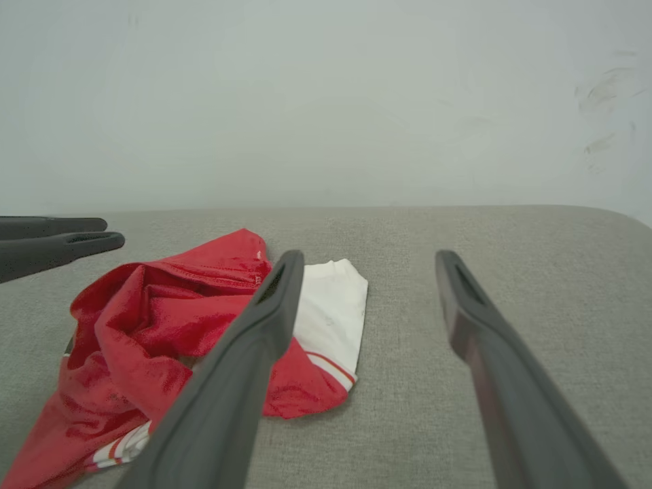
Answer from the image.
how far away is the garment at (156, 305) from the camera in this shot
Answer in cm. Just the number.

23.8

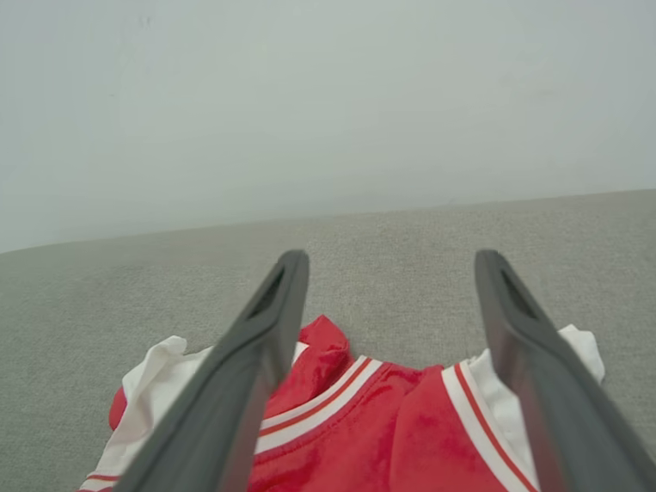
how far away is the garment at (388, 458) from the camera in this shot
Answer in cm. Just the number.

21.6

